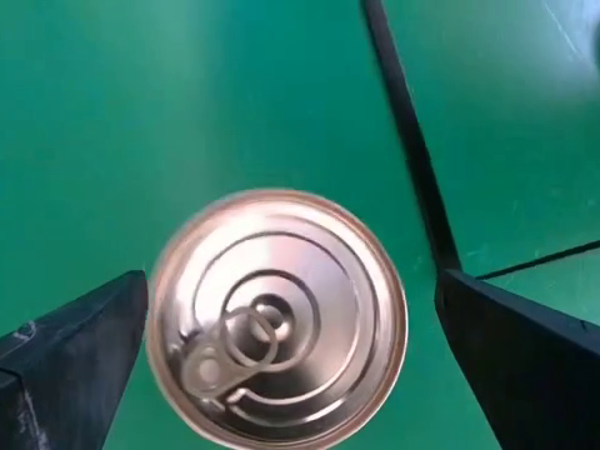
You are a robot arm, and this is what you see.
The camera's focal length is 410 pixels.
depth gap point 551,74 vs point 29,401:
0.18 metres
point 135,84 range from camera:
0.21 metres
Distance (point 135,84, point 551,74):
0.22 metres
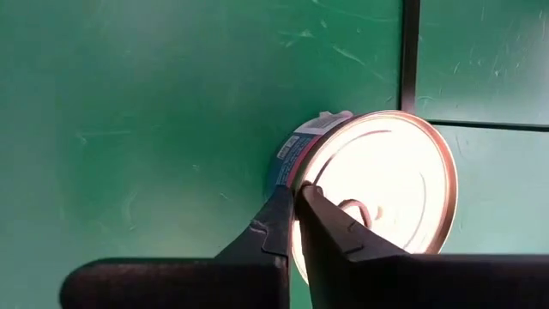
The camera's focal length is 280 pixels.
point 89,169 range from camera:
0.10 metres
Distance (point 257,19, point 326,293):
0.10 metres
